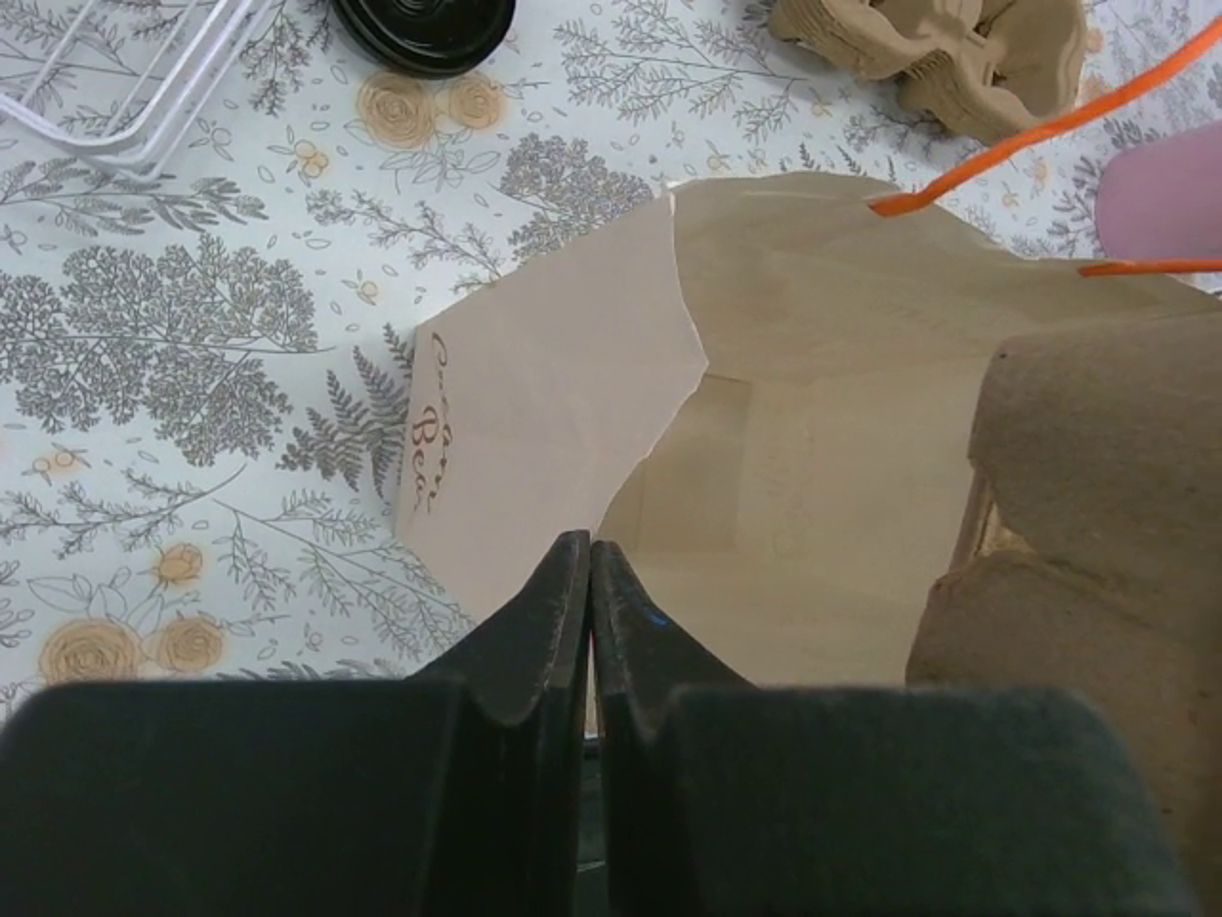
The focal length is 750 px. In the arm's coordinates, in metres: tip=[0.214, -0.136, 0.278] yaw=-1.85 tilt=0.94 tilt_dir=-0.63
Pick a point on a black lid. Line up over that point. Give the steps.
Black lid: pixel (440, 39)
Going straight down, the gripper lands at: (380, 490)
Gap right in the picture ≈ 0.023 m
Gap up in the picture ≈ 0.222 m
Picture right, in the arm's axes = (cos(yaw), sin(yaw)) = (cos(-1.85), sin(-1.85)) = (-0.276, -0.961)
Picture up, in the arm's axes = (-sin(yaw), cos(yaw)) = (0.961, -0.276)
Move = gap right · picture right + gap up · picture up = 0.023 · (-0.276, -0.961) + 0.222 · (0.961, -0.276) = (0.207, -0.083) m
New position = tip + move = (0.214, -0.136) + (0.207, -0.083) = (0.421, -0.219) m
Distance to move = √(0.207² + (-0.083)²) = 0.223 m
Lined up before the move (within 0.02 m)? 0.223 ≥ 0.02, so no
